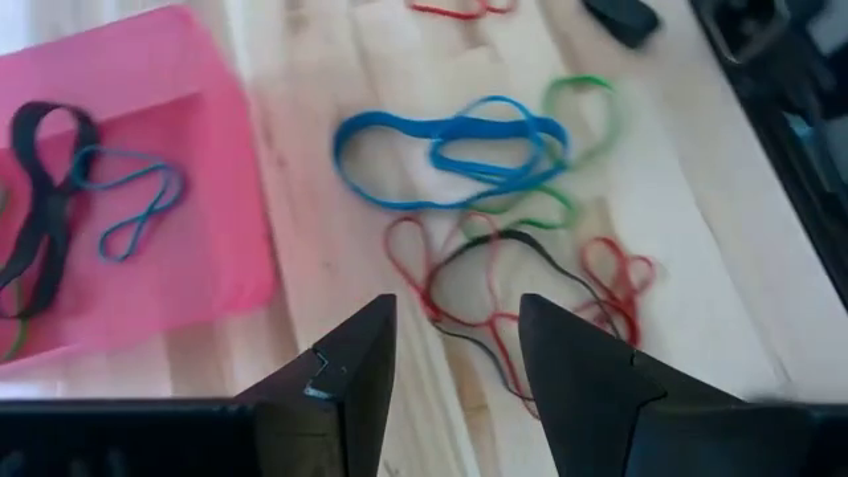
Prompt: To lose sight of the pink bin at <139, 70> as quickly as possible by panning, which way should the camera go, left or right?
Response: right

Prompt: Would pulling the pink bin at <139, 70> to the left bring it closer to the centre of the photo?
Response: no

